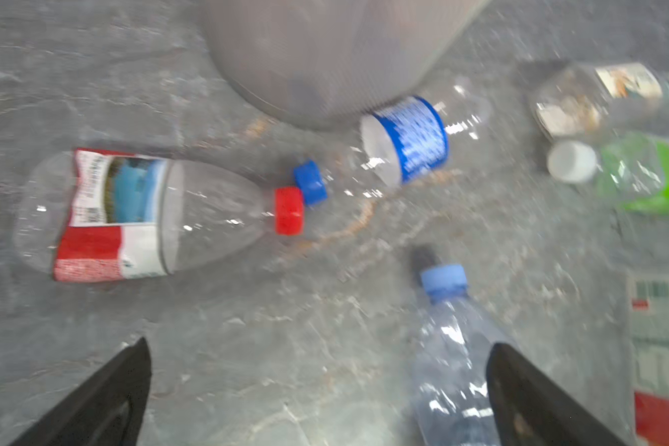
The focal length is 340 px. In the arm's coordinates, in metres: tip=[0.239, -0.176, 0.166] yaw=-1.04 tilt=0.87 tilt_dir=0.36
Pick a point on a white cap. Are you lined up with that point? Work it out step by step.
White cap: pixel (573, 157)
Spot straight below the gripper: (263, 342)
Gap right in the picture ≈ 0.252 m
Gap up in the picture ≈ 0.131 m
Picture right, in the arm's axes = (cos(yaw), sin(yaw)) = (cos(-1.04), sin(-1.04)) = (0.506, -0.862)
Picture up, in the arm's axes = (-sin(yaw), cos(yaw)) = (0.862, 0.506)
Move = gap right × picture right + gap up × picture up = 0.252 × (0.506, -0.862) + 0.131 × (0.862, 0.506) = (0.240, -0.151) m
Goal = tip + move = (0.239, -0.176) + (0.240, -0.151) = (0.479, -0.327) m
Length of the move = √(0.240² + (-0.151)²) = 0.284 m
Lined up (within 0.02 m)? 0.284 ≥ 0.02, so no
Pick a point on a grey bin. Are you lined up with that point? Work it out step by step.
Grey bin: pixel (331, 20)
Spot straight below the gripper: (263, 342)
Gap right in the picture ≈ 0.022 m
Gap up in the picture ≈ 0.153 m
Picture right, in the arm's axes = (cos(yaw), sin(yaw)) = (cos(-1.04), sin(-1.04)) = (0.506, -0.862)
Picture up, in the arm's axes = (-sin(yaw), cos(yaw)) = (0.862, 0.506)
Move = gap right × picture right + gap up × picture up = 0.022 × (0.506, -0.862) + 0.153 × (0.862, 0.506) = (0.143, 0.058) m
Goal = tip + move = (0.239, -0.176) + (0.143, 0.058) = (0.382, -0.118) m
Length of the move = √(0.143² + 0.058²) = 0.154 m
Lined up (within 0.02 m)? 0.154 ≥ 0.02, so no
